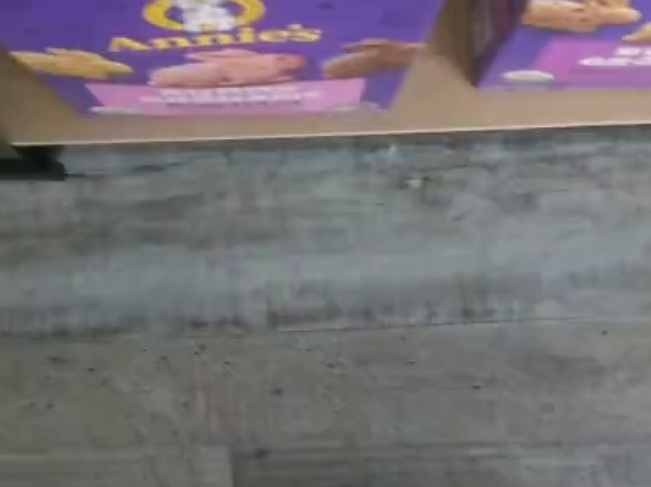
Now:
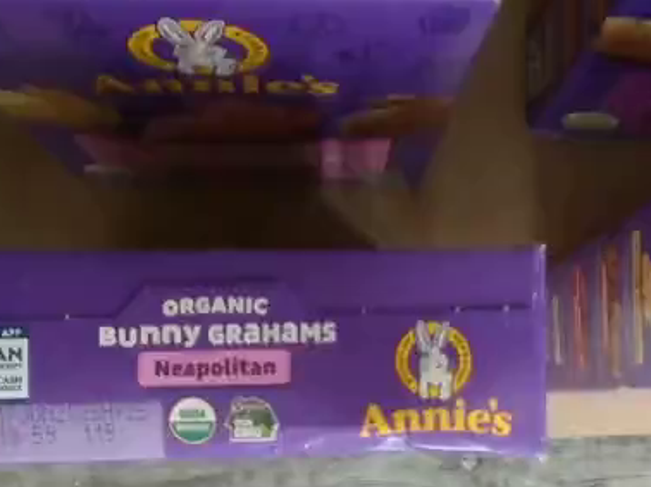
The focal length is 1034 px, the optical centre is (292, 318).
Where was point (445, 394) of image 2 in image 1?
out of view
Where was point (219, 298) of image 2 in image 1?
out of view
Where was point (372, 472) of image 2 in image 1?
[329, 190]
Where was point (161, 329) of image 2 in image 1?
out of view
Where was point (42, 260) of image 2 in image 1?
out of view
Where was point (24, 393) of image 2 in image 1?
out of view
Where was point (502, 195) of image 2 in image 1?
out of view
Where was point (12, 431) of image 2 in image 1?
out of view
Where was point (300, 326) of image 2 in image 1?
out of view
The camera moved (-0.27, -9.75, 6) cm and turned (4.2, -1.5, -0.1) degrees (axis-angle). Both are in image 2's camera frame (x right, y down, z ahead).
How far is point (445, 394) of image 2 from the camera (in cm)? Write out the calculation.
Same point in image 1: out of view, so can't triangulate
Depth by eye ≈ 21.2 cm
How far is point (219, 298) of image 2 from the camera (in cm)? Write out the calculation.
Same point in image 1: out of view, so can't triangulate
Depth by eye ≈ 21.5 cm
